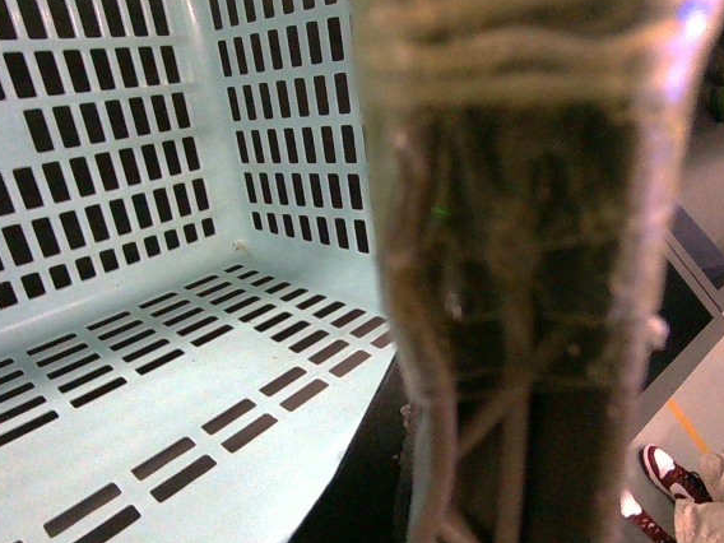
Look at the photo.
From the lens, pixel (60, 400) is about 9.5 inches away.
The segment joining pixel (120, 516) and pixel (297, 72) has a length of 8.9 inches.
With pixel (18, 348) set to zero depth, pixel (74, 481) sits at -3.4 inches.
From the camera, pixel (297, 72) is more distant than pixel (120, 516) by 4.0 inches.
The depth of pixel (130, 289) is 12.7 inches.
